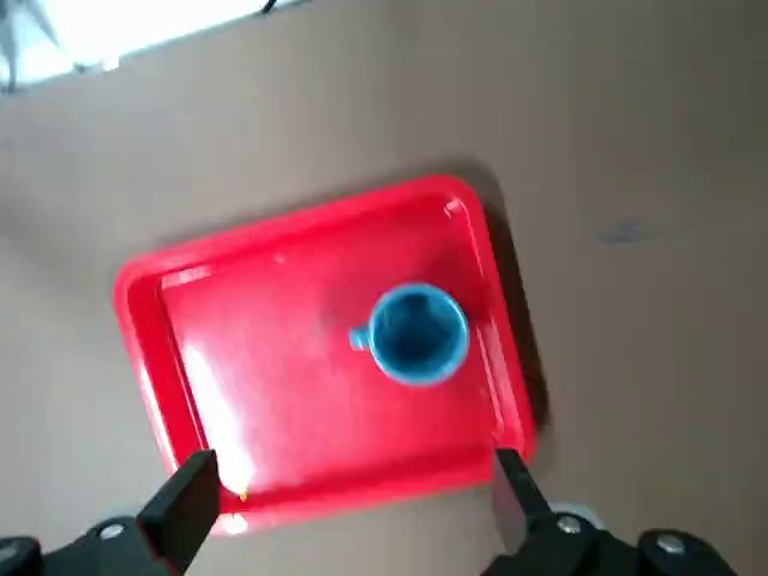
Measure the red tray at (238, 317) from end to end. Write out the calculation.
Actual size ≈ 32.9 cm
Opposite edges: (149, 410), (506, 316)
Size in pixels = √((506 − 149)² + (410 − 316)²) = 369 px
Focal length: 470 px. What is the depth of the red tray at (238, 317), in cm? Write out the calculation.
Depth = focal length × actual size ÷ size in pixels = 470 × 32.9 ÷ 369 = 41.9 cm
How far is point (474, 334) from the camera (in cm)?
41.6
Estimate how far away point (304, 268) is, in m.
0.42
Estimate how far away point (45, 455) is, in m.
0.47
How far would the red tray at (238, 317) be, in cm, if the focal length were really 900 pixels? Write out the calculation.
Depth = focal length × actual size ÷ size in pixels = 900 × 32.9 ÷ 369 = 80.2 cm
